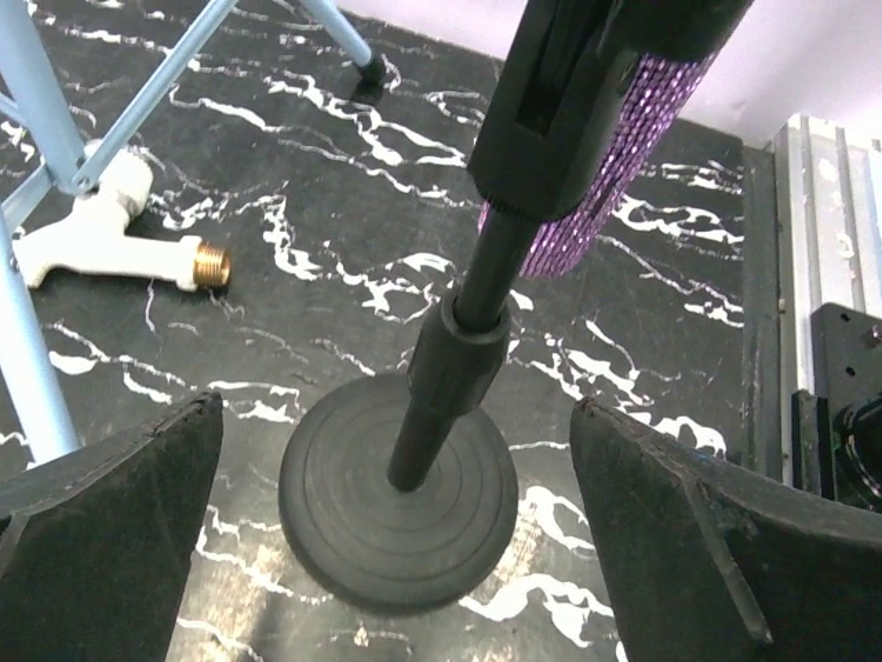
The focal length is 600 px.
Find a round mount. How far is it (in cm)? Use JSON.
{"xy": [400, 550], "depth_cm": 24.9}
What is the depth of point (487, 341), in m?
0.15
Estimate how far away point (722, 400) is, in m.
0.33
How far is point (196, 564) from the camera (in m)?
0.25
